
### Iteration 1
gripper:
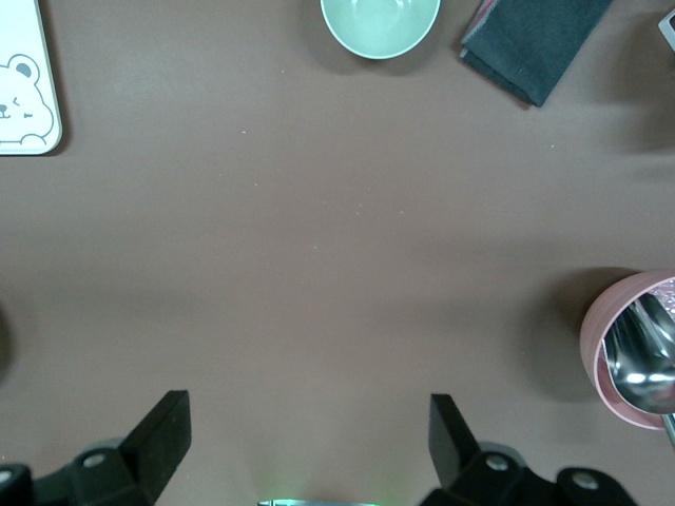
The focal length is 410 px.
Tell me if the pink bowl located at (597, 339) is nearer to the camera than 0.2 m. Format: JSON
{"value": false}

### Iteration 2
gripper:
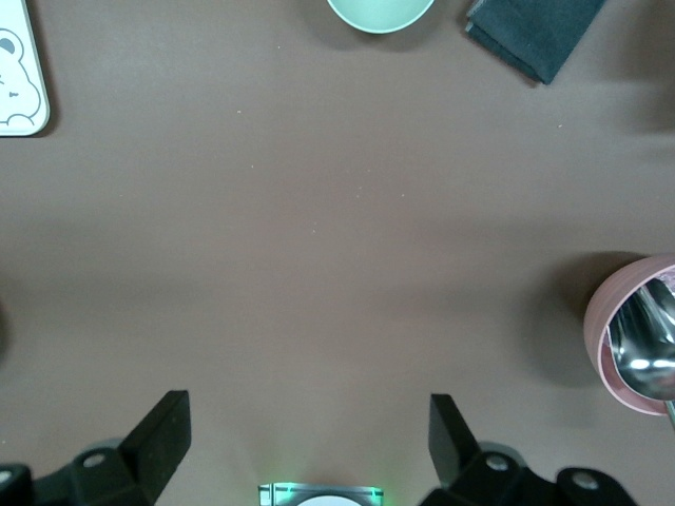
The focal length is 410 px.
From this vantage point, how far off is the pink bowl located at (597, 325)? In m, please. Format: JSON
{"value_m": 0.461}
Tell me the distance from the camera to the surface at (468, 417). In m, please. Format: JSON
{"value_m": 0.589}
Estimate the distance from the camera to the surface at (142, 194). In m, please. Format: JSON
{"value_m": 0.497}

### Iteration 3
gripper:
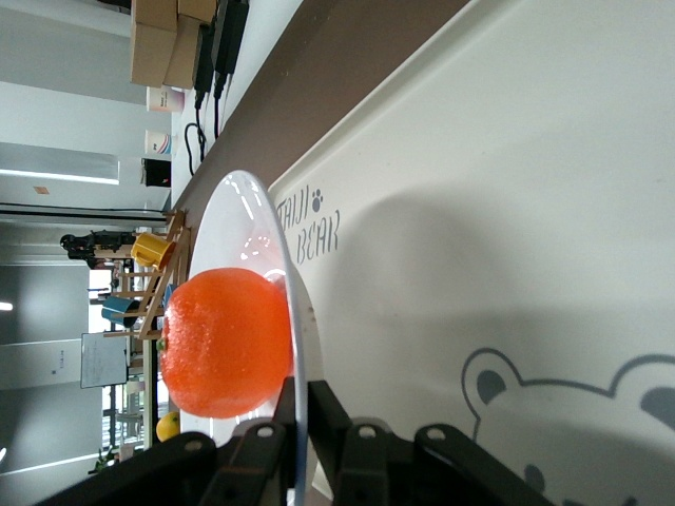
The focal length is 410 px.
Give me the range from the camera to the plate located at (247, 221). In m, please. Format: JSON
{"value_m": 0.239}
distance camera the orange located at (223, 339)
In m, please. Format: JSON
{"value_m": 0.179}
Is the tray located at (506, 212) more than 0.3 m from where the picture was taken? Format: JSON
{"value": false}
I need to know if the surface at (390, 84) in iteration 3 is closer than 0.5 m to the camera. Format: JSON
{"value": true}
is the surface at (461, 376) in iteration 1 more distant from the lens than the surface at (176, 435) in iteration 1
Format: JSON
{"value": true}
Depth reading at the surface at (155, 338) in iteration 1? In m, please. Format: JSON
{"value_m": 0.560}
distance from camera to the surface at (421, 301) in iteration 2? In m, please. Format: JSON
{"value_m": 0.535}
